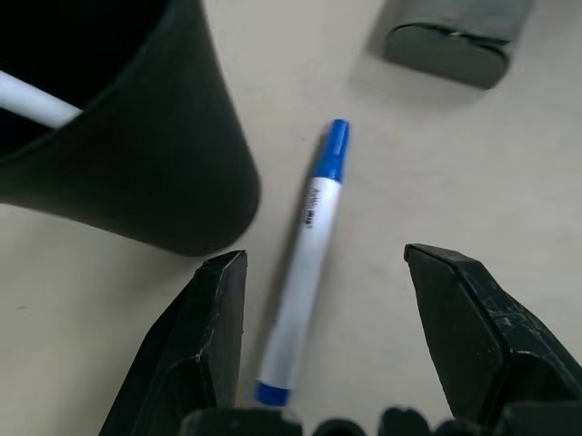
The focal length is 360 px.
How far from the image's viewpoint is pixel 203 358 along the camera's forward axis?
6.2 cm

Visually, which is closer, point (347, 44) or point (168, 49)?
point (168, 49)

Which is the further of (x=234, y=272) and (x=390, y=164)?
(x=390, y=164)

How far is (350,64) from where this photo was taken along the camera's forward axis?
0.610 ft

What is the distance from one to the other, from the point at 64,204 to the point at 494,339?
0.304 ft

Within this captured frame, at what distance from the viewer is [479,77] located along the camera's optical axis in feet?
0.57

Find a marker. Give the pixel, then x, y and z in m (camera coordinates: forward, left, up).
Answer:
(308, 259), at (0.147, -0.007, -0.016)

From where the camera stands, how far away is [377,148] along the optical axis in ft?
0.56

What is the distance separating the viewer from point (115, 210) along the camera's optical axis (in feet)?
0.30

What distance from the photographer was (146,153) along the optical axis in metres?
0.08

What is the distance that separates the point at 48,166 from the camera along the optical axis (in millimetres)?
66

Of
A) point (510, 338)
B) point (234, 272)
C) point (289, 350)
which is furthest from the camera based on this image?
point (289, 350)

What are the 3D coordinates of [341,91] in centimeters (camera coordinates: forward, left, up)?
(18.2, -2.6, 6.6)

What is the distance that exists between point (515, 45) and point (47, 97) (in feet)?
0.59

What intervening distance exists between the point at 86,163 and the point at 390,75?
6.15 inches

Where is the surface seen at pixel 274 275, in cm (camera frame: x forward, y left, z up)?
(15.8, 0.7, -2.4)

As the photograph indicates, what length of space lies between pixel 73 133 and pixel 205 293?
39 mm

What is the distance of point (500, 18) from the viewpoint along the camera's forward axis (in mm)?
160
